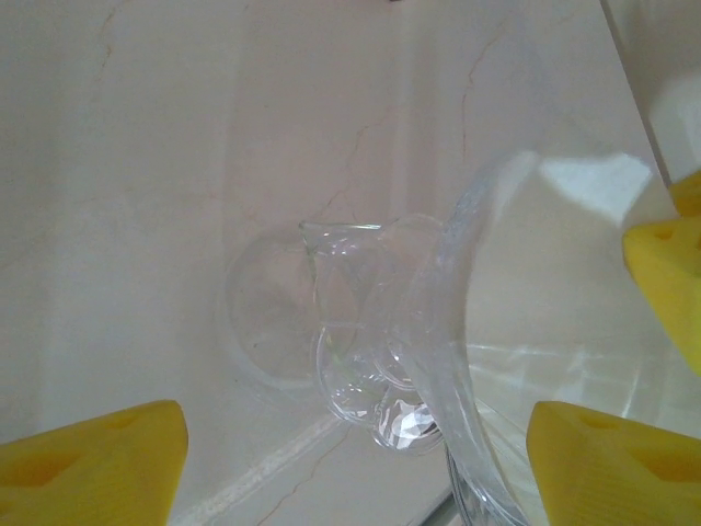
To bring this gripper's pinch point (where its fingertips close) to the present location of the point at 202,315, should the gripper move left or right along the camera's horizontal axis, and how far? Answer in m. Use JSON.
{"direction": "left", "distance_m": 0.087}

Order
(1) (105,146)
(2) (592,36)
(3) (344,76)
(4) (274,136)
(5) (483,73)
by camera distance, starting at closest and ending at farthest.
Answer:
(1) (105,146) → (4) (274,136) → (3) (344,76) → (5) (483,73) → (2) (592,36)

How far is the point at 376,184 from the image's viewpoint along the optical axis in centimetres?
31.9

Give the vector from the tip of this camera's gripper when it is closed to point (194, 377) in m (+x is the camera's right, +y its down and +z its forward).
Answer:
(-0.089, 0.030, 0.147)

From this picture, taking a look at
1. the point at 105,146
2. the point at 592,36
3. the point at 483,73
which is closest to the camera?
the point at 105,146

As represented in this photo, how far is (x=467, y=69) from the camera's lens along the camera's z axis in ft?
1.260

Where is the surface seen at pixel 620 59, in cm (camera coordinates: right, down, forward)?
(33.4, -25.1, 52.7)

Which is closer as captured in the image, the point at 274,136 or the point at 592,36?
the point at 274,136

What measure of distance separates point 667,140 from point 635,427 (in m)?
0.633

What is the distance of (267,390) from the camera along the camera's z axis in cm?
26.0

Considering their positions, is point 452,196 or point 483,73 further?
point 483,73

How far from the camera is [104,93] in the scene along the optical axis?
0.776ft

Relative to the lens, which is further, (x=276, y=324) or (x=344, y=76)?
(x=344, y=76)

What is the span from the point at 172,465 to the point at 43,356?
0.541ft

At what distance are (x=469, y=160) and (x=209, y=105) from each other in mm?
217

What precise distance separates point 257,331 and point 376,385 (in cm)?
9.2

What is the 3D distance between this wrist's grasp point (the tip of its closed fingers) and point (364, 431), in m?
0.210

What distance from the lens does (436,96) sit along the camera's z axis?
36.1cm

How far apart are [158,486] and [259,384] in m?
0.179

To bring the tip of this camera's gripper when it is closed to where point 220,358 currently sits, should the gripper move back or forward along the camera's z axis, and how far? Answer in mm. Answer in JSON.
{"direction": "forward", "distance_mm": 156}

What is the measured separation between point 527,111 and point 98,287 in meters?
0.396

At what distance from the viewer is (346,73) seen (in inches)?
12.54

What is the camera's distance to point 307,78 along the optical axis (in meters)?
0.302

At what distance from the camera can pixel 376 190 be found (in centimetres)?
31.8

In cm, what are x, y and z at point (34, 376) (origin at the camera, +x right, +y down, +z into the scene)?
(-15.3, 5.5, 20.5)

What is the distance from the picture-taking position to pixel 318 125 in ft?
0.988

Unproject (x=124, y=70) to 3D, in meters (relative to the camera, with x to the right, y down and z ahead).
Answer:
(-0.129, -0.109, 0.243)
